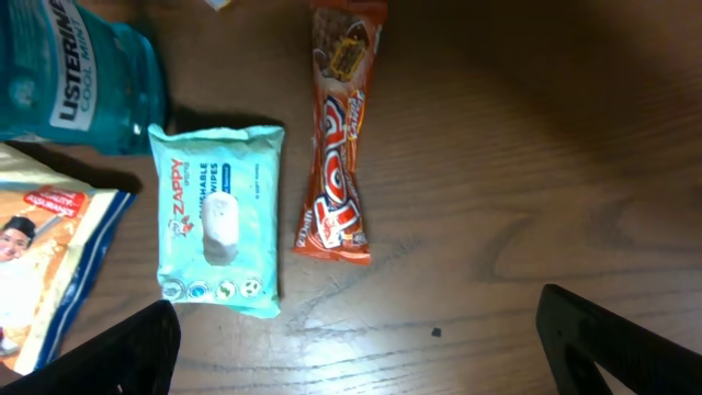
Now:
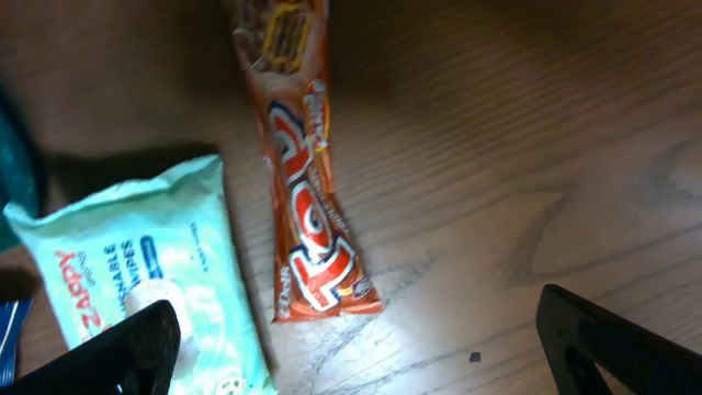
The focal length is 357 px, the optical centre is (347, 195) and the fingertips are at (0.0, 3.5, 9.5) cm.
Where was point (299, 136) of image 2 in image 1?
[340, 122]
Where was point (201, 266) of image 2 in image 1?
[255, 193]
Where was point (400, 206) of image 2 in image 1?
[400, 196]
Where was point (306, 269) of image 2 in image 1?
[324, 211]
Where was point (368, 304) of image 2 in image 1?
[360, 254]
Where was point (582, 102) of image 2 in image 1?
[549, 150]
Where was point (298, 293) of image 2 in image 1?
[314, 228]
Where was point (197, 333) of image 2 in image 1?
[240, 238]
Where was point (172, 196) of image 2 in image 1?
[248, 144]
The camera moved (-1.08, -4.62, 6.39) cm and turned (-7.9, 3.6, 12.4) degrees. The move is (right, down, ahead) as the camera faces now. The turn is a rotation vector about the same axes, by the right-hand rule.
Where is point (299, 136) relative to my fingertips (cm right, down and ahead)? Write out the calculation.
In image 1: (340, 122)
Lens distortion: small
Corrected for the turn = (340, 122) rotated by (7.9, -3.6, -12.4) degrees = (295, 75)
Parallax in y = 75 − 136 = -61 px
Pixels from centre = 75 − 195 = -120 px
Depth = (focal length × move down − pixels from centre × move ahead) ÷ parallax = (357 × (-4.62) − (-120) × 6.39) ÷ (-61) = (-1649.34 − (-766.8)) ÷ (-61) = -882.54 ÷ (-61) = 14.5 cm
Right of the camera = (x − centre x) × depth ÷ focal length = (299 − 347) × 14.5 ÷ 357 = -1.9 cm
Down from the camera = (y − centre y) × depth ÷ focal length = (136 − 195) × 14.5 ÷ 357 = -2.4 cm
From the fingertips = (right, down, depth) − fingertips = (-1.9, -2.4, 14.5) − (0.0, 3.5, 9.5) = (-1.9, -5.9, 5.0) cm
Would the fingertips close on that exact spot? no
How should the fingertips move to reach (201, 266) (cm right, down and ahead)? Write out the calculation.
In image 1: (255, 193)
Lens distortion: small
Corrected for the turn = (255, 193) rotated by (7.9, -3.6, -12.4) degrees = (226, 166)
Parallax in y = 166 − 266 = -100 px
Pixels from centre = 166 − 195 = -29 px
Depth = (focal length × move down − pixels from centre × move ahead) ÷ parallax = (357 × (-4.62) − (-29) × 6.39) ÷ (-100) = (-1649.34 − (-185.31)) ÷ (-100) = -1464.03 ÷ (-100) = 14.6 cm
Right of the camera = (x − centre x) × depth ÷ focal length = (201 − 347) × 14.6 ÷ 357 = -6.0 cm
Down from the camera = (y − centre y) × depth ÷ focal length = (266 − 195) × 14.6 ÷ 357 = 2.9 cm
From the fingertips = (right, down, depth) − fingertips = (-6.0, 2.9, 14.6) − (0.0, 3.5, 9.5) = (-6.0, -0.6, 5.1) cm
Would the fingertips close on that exact spot? no
